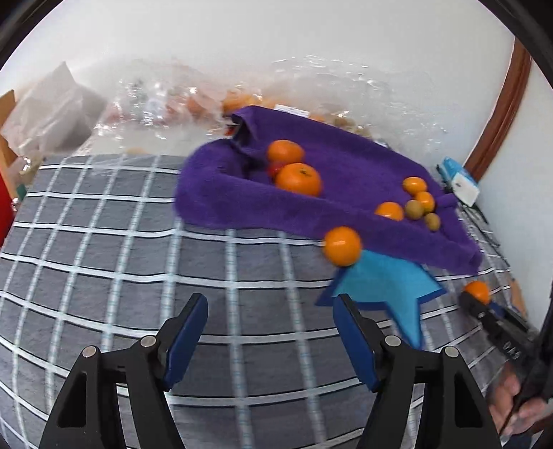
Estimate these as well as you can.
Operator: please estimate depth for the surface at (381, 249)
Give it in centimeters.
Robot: 19.3 cm
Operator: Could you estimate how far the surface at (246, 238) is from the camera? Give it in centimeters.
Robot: 17.4 cm
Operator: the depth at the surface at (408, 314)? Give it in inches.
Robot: 6.2 in
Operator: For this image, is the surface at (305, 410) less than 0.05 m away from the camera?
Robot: No
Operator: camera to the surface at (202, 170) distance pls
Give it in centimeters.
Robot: 15.7 cm
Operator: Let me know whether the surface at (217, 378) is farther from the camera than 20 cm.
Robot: No
